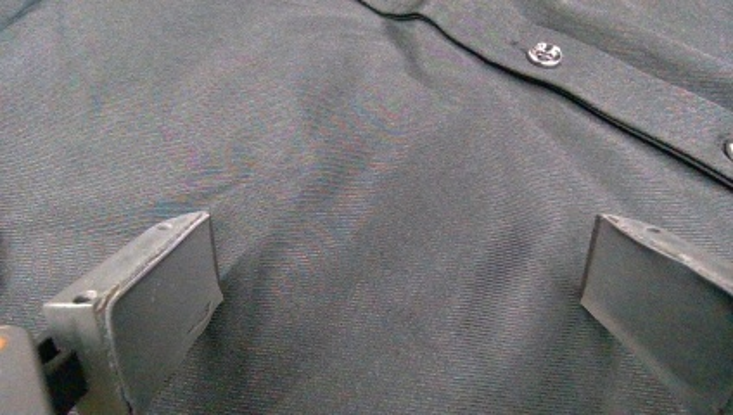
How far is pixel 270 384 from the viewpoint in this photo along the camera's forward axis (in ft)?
0.280

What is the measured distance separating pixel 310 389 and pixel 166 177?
0.072m

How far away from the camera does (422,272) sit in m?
0.097

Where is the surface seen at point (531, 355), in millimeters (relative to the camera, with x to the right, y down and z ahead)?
(39, 35, 88)

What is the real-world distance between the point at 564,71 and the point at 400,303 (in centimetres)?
9.5

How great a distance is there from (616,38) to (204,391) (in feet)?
0.547

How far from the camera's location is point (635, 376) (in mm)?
84

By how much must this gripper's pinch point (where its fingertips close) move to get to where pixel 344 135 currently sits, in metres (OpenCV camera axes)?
(-0.016, -0.029, 0.001)

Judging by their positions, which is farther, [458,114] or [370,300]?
[458,114]

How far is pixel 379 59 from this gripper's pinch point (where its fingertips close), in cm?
6.0

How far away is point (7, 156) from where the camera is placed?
111mm

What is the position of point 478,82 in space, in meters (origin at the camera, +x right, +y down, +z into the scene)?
(0.037, -0.041, 0.124)

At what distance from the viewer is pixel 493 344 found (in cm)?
8.9

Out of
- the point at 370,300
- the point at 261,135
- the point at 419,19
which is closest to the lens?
the point at 370,300

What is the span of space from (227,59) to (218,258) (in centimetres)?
7.2

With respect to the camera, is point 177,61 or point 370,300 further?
point 177,61

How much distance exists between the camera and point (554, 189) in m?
0.107

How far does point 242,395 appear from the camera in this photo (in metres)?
0.084

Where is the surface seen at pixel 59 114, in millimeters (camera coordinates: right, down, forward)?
(-97, -29, 118)

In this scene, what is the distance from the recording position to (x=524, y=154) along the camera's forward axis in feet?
0.367

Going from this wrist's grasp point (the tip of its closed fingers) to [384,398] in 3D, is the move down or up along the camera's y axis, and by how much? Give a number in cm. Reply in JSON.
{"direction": "down", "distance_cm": 3.5}

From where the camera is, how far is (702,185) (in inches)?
4.20

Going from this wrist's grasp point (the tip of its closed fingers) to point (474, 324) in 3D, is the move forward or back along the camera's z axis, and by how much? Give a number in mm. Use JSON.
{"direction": "back", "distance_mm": 22}

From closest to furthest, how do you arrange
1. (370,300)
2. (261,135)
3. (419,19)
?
1. (370,300)
2. (261,135)
3. (419,19)

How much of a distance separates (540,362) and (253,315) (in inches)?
2.73
